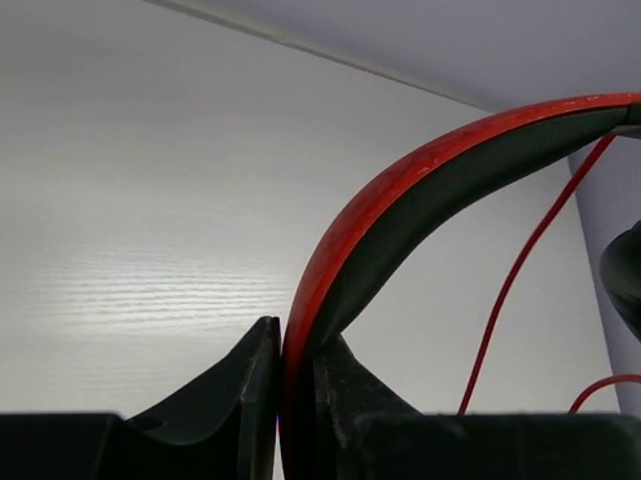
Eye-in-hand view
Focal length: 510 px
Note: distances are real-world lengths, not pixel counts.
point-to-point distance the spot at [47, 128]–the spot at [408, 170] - 377 millimeters
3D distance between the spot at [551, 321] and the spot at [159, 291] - 538 millimeters
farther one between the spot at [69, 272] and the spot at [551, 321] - the spot at [551, 321]
